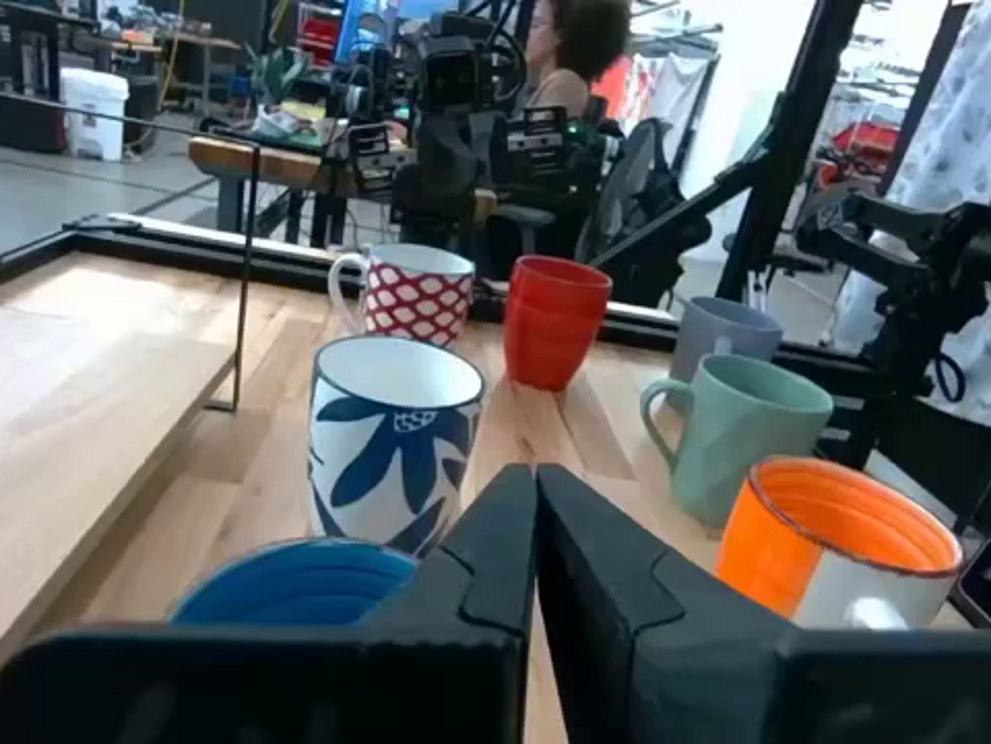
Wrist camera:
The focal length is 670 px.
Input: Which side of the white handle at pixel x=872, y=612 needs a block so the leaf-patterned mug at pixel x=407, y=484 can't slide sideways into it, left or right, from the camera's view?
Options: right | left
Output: left
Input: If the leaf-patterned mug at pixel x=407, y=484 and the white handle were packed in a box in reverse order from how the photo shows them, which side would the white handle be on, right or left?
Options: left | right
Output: left
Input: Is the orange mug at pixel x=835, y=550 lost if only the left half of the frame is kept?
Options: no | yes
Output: yes
